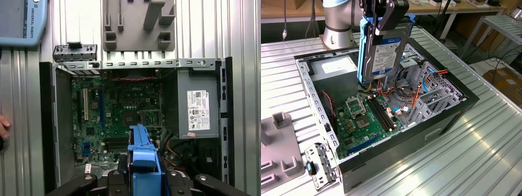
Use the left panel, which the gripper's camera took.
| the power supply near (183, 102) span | 12.2 cm |
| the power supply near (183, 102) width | 8.0 cm |
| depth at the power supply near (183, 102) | 31.3 cm |
